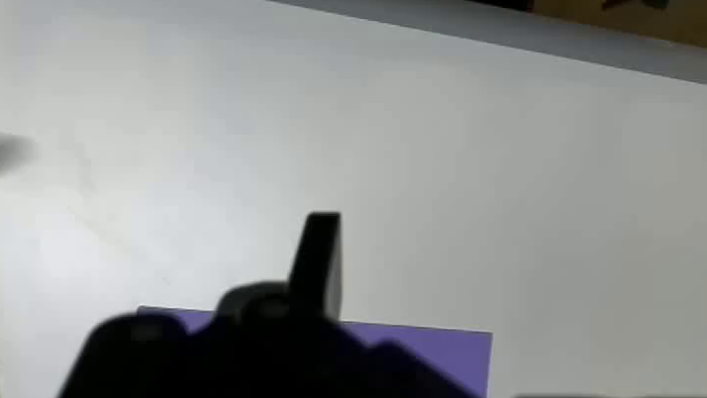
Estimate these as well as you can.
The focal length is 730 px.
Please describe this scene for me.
A dark gripper reaches up from the bottom of the view over a mostly bare, pale surface. A flat purple shape lies partly hidden beneath it, and a grey border runs along the top right with a brownish area beyond. A blurry grey smudge shows at the left edge.

Tell me the distance between the camera and the spot at [275, 127]. Reply in plain English.
The spot at [275, 127] lies at roughly 65.1 centimeters from the camera.

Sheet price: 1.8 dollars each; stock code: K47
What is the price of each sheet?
Each sheet costs 1.8 dollars.

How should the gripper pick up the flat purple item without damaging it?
Gently, by an edge, without creasing it.

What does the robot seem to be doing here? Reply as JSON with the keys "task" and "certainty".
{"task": "moving the gripper over a flat purple item on a white surface", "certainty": "low"}

